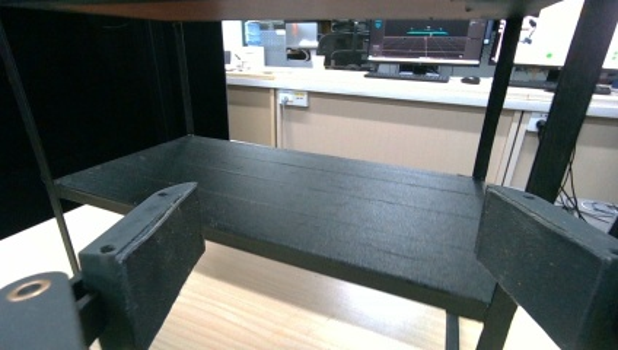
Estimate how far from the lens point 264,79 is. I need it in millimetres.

1604

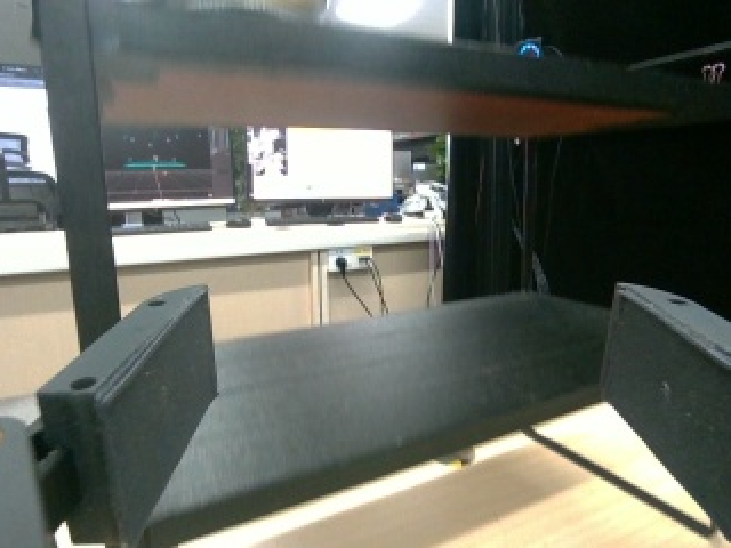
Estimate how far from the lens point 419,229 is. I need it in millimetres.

1596

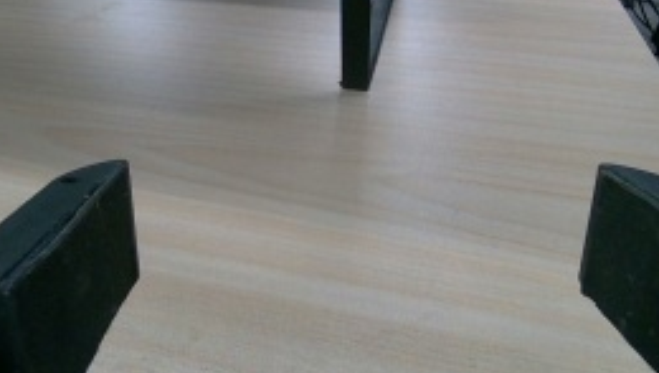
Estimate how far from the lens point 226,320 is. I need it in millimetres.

191

